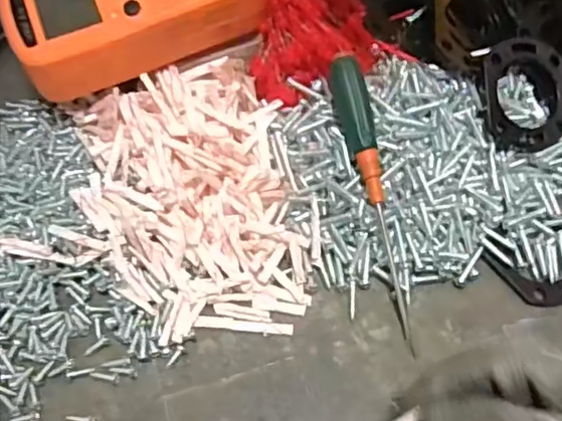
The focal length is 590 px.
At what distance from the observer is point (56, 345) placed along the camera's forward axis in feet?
0.933

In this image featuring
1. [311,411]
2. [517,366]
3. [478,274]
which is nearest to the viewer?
[517,366]

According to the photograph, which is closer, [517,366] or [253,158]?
[517,366]

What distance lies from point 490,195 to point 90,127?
0.213 metres

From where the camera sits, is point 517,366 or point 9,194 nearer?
point 517,366

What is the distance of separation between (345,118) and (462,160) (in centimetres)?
6.6

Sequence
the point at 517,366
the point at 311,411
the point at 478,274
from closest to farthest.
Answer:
the point at 517,366 → the point at 311,411 → the point at 478,274

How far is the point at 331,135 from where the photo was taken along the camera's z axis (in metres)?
0.313

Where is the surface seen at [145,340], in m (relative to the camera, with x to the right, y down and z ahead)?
(-0.067, 0.064, 0.284)

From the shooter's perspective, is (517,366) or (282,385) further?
(282,385)

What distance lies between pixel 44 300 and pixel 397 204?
18.5cm

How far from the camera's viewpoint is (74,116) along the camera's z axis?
330 mm

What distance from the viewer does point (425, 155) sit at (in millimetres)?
313

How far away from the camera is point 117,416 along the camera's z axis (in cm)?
27.2

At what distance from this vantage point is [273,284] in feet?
0.976

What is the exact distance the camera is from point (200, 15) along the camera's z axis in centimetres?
31.1

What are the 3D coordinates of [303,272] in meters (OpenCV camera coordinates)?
(0.011, 0.032, 0.300)

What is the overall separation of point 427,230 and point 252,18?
14.2 centimetres

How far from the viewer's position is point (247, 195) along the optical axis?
304 mm

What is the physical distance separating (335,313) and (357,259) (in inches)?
1.19

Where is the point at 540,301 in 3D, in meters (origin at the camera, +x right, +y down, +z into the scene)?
(0.130, 0.047, 0.298)

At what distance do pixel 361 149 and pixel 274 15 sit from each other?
0.291ft

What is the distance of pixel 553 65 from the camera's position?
1.077ft
